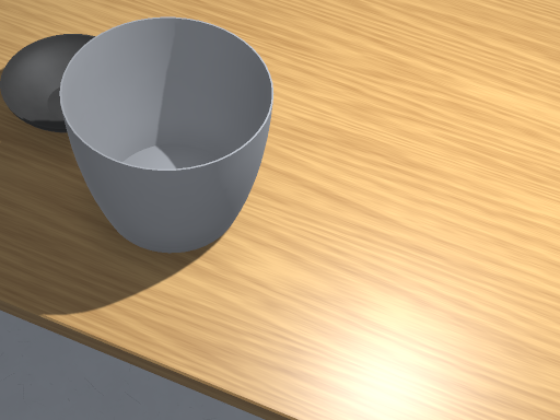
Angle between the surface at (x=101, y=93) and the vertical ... 6 deg
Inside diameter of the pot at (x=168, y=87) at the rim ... 20.0 cm
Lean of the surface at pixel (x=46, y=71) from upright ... 58 deg
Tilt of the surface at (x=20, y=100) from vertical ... 52 deg
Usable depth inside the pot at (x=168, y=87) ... 17.1 cm
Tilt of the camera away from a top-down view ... 36 deg
